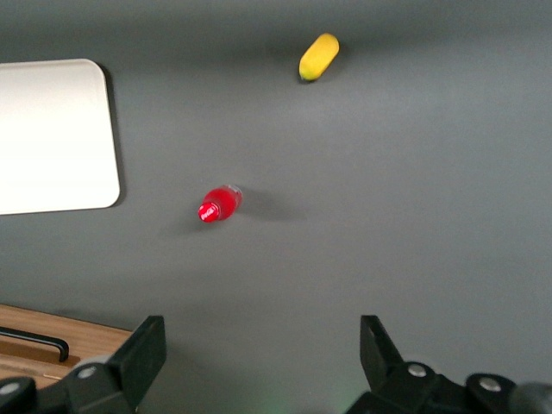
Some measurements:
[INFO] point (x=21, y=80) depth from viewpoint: 589 mm.
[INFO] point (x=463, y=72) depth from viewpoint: 619 mm.
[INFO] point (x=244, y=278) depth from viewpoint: 662 mm.
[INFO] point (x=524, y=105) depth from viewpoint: 632 mm.
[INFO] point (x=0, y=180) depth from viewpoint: 615 mm.
